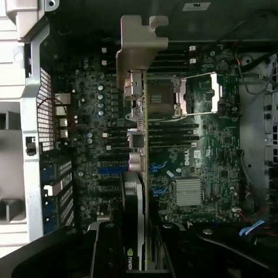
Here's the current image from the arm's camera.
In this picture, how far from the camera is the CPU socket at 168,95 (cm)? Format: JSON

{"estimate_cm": 38.6}

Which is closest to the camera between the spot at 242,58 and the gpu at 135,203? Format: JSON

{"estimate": "gpu at 135,203"}

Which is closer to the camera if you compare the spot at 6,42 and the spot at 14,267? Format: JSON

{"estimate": "spot at 14,267"}

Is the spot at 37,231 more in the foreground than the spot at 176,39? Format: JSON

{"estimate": true}

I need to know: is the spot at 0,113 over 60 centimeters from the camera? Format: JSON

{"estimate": false}

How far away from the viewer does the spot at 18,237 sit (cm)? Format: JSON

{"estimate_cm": 38.6}

